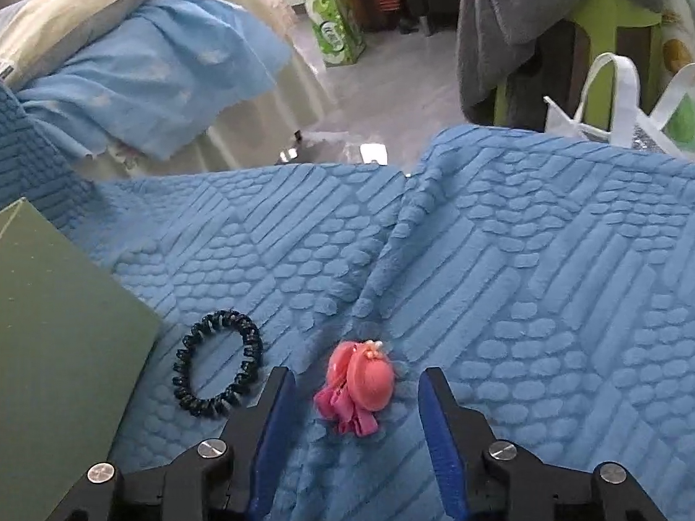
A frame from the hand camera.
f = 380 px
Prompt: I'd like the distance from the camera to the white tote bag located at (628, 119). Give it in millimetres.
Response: 249mm

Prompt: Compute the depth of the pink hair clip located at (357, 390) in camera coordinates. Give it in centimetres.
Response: 13.1cm

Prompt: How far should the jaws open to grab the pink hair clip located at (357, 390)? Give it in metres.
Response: 0.025m

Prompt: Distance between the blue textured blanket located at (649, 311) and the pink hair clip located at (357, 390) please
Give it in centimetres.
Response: 13.4cm

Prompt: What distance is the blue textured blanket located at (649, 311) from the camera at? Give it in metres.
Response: 0.132m

